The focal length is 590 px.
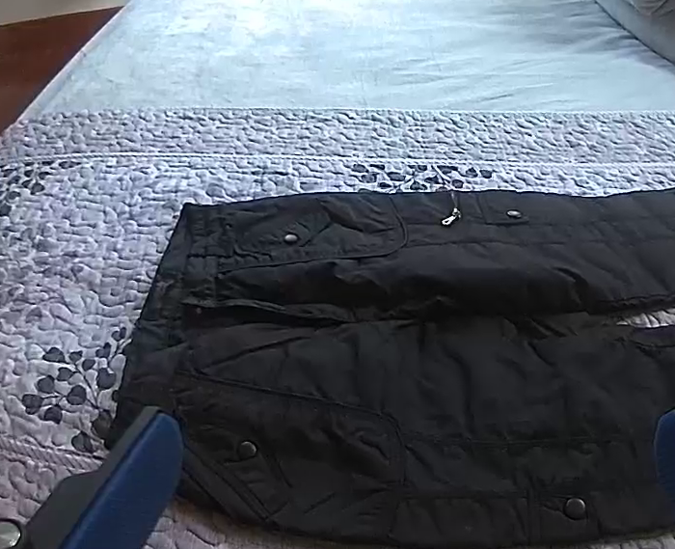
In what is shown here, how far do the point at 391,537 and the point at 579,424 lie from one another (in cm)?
19.3

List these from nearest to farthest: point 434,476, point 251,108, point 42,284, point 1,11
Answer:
point 434,476, point 42,284, point 251,108, point 1,11

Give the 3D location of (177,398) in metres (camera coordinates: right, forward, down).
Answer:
(-0.141, 0.499, 0.109)

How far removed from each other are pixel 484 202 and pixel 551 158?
176 mm

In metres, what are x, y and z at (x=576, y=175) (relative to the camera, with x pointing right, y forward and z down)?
(0.328, 0.762, -0.136)

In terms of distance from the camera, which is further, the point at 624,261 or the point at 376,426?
the point at 624,261

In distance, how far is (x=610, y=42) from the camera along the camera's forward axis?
43.00 inches

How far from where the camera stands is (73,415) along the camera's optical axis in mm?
509

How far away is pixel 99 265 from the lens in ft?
2.156

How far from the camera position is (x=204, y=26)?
1184mm

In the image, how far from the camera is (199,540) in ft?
1.416

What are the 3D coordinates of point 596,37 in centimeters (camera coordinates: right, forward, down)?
(54.8, 111.2, -51.1)

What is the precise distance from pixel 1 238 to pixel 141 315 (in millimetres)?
285

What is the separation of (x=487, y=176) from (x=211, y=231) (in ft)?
1.210

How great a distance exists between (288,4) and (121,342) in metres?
0.980

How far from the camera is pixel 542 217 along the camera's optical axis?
667 mm

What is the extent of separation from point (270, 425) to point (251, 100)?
2.068 ft

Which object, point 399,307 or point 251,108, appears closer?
point 399,307

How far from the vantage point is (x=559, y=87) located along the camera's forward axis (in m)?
0.951

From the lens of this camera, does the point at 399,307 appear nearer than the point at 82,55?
Yes

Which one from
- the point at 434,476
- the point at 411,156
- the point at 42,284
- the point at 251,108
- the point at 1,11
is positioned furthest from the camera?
the point at 1,11

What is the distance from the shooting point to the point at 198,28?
3.880 ft

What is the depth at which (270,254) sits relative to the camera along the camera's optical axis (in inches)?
24.98
